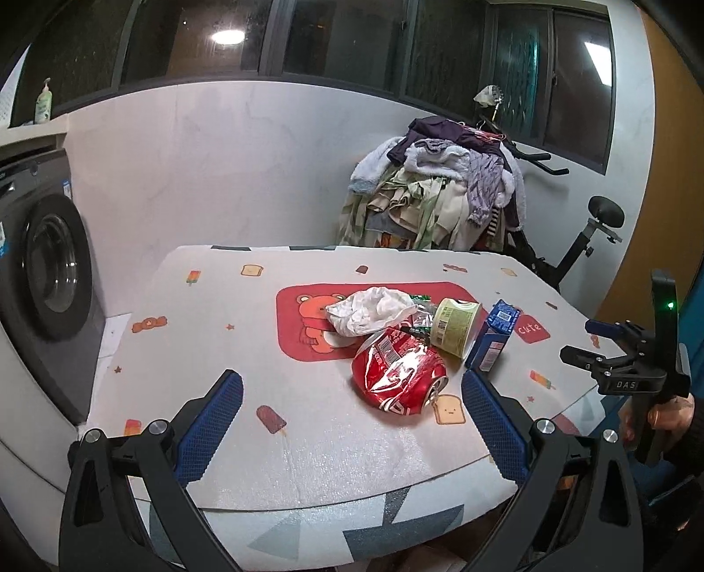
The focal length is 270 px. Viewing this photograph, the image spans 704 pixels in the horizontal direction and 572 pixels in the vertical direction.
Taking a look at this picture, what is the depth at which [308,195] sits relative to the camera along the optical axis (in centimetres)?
118.3

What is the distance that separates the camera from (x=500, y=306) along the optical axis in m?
0.347

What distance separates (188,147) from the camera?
0.806 m

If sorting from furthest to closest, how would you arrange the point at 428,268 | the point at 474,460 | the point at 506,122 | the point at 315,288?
the point at 506,122, the point at 428,268, the point at 315,288, the point at 474,460

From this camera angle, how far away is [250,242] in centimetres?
116.2

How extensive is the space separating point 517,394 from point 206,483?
1.277 ft

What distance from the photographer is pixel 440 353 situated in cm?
36.7

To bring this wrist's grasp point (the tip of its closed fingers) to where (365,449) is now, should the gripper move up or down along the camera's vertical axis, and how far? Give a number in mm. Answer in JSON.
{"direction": "down", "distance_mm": 121}

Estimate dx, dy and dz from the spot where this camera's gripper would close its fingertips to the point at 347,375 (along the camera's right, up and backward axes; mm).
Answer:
(-3, -66, -187)

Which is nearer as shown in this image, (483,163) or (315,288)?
(315,288)

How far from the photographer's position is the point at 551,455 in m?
0.050

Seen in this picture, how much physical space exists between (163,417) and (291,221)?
43.26 inches

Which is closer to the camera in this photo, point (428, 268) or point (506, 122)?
point (428, 268)

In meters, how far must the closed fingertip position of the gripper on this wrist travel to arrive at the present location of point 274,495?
0.168

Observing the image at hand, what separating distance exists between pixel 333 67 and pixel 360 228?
883 mm

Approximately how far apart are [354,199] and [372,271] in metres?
0.737

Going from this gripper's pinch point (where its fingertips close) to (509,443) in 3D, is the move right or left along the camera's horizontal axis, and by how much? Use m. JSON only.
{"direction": "right", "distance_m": 0.052}

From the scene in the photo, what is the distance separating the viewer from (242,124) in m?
0.865

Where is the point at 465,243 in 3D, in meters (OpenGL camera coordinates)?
(0.424, 0.183, -0.923)

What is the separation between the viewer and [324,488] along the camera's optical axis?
198 mm

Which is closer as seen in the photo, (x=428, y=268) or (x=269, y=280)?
(x=269, y=280)

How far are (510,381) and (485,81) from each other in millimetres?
2102

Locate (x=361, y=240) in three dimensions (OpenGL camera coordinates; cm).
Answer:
(5.2, 23.8, -122.9)

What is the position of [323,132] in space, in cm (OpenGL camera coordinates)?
(-11.9, 70.6, -104.3)

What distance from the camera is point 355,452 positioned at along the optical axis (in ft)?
0.766

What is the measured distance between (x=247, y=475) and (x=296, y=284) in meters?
0.336

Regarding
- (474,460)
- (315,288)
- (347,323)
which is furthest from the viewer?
(315,288)
